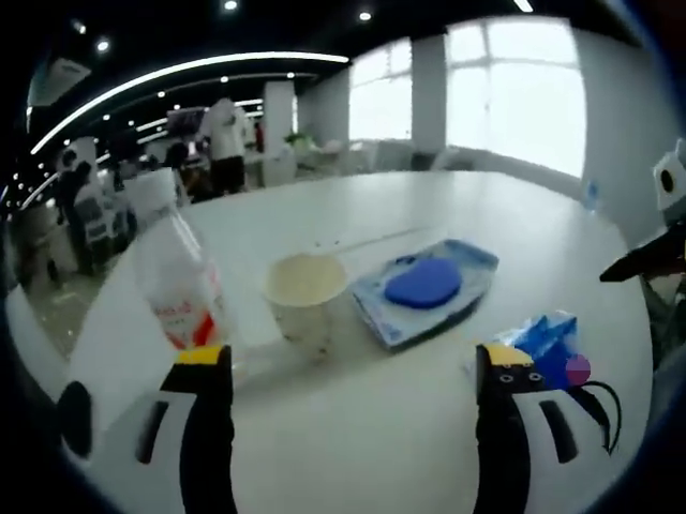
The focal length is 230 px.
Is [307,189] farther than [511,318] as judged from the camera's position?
Yes

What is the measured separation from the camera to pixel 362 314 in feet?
0.722

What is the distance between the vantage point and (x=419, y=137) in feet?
9.081

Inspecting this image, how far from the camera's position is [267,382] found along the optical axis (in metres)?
0.162

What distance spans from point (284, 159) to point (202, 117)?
1340 millimetres

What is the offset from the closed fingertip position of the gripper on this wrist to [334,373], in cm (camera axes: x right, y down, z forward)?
(-1.2, 5.4, 5.2)

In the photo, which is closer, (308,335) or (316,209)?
(308,335)

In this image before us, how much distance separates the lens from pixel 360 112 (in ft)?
12.126

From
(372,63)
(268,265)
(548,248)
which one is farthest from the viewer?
(372,63)

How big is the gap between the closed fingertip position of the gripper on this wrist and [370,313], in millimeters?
97

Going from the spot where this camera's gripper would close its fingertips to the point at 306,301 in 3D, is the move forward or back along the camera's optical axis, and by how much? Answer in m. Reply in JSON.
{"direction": "forward", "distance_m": 0.026}

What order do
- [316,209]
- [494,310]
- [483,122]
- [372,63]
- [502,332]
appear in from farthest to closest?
[372,63]
[483,122]
[316,209]
[494,310]
[502,332]

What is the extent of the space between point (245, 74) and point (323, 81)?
1.877 meters

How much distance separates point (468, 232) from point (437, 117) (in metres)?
2.700

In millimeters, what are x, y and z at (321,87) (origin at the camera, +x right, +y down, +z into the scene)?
(-756, -3996, 4478)

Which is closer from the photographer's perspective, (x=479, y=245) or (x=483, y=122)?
(x=479, y=245)

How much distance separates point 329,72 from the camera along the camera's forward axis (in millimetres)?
4073

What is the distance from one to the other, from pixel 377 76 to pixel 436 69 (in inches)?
51.84

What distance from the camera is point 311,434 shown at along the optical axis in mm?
124

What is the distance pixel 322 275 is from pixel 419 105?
10.705 ft

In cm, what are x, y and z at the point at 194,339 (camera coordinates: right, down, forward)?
(-10.2, 5.8, 11.4)

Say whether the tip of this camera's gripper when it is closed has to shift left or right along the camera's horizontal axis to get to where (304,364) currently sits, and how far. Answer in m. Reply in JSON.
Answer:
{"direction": "left", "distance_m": 0.039}

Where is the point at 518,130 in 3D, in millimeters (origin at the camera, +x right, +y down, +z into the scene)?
(1684, -1229, 1605)

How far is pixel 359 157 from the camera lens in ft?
9.082

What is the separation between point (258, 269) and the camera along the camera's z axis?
0.321 m

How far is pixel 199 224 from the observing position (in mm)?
508

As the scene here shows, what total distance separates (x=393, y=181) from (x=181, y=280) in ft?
2.959
